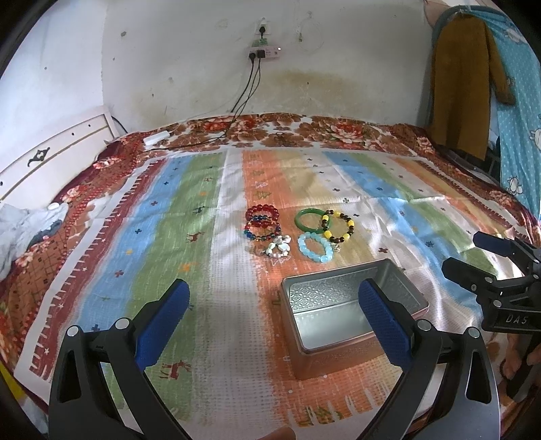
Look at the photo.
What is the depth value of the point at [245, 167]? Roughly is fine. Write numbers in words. six hundred twenty-eight millimetres
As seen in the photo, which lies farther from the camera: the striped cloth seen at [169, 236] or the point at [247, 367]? the striped cloth seen at [169, 236]
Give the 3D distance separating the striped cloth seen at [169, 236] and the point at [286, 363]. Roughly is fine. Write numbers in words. two hundred ninety-nine millimetres
